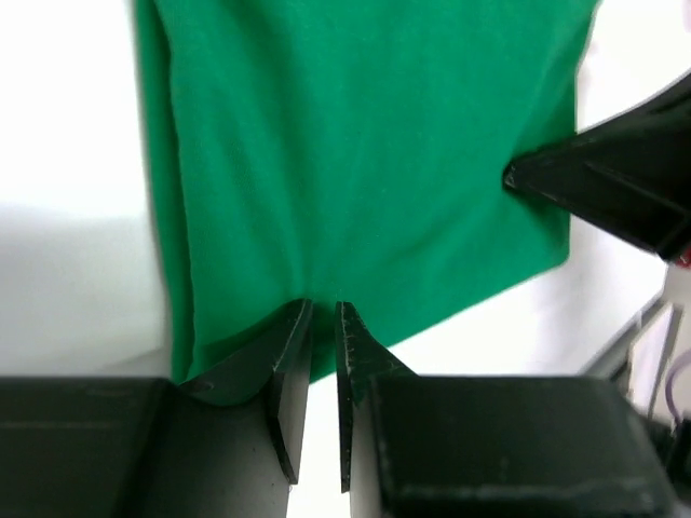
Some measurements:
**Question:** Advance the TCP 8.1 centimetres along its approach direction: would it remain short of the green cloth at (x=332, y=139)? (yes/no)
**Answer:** no

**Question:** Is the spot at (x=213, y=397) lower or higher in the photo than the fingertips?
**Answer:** lower

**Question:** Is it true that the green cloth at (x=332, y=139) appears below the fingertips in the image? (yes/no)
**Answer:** no

